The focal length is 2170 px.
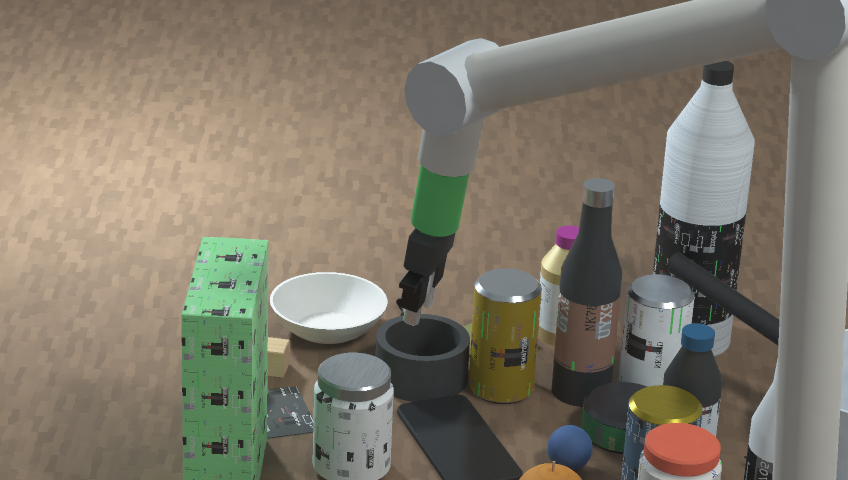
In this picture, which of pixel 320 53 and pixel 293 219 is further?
pixel 320 53

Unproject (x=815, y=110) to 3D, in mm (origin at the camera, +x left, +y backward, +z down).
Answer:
(-272, -1505, -90)

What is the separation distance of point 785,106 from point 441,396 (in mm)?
892

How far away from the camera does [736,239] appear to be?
2.204 metres

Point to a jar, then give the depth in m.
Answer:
[352, 418], 1.974 m

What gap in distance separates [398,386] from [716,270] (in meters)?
0.347

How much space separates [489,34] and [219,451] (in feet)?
4.072

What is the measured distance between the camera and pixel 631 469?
6.394 ft

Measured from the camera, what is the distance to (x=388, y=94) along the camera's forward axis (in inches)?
111.28

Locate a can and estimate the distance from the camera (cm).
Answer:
(504, 335), 211.5 cm

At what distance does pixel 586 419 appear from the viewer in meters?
2.093

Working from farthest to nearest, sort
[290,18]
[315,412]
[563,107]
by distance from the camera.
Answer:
1. [290,18]
2. [563,107]
3. [315,412]

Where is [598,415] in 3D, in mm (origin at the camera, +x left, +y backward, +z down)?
(-167, -2079, 168)

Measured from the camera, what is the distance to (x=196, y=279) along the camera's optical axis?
1906 millimetres

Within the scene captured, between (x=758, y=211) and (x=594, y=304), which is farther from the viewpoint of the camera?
(x=758, y=211)

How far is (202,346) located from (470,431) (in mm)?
341

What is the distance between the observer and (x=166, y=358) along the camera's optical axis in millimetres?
2207

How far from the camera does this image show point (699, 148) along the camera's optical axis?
214.7 centimetres

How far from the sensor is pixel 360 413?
1972mm
